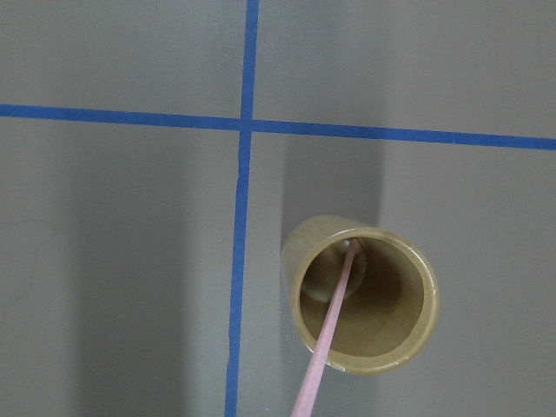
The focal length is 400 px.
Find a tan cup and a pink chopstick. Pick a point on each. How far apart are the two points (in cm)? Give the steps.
Tan cup: at (365, 295), depth: about 31.8 cm
Pink chopstick: at (322, 344), depth: about 21.3 cm
Gap across the image: about 4.5 cm
Depth gap = 31.8 - 21.3 = 10.5 cm
Total distance = sqrt(gap across the image^2 + depth gap^2) = sqrt(4.5^2 + 10.5^2) = 11.4 cm
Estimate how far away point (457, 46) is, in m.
0.345
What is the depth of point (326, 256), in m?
0.336
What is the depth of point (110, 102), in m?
0.330
